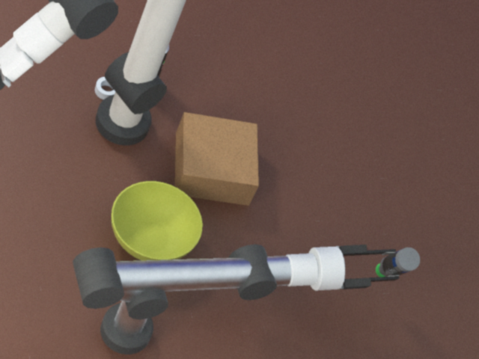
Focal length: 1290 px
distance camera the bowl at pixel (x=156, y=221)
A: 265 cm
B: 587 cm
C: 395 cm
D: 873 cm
A

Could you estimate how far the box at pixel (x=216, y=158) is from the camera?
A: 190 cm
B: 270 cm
B

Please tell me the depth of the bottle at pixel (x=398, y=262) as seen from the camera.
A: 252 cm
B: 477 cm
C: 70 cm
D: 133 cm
A

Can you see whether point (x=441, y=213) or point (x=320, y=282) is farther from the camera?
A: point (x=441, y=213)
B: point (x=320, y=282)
A

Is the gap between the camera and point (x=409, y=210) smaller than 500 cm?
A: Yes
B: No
A

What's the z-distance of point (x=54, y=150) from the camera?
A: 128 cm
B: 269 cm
B

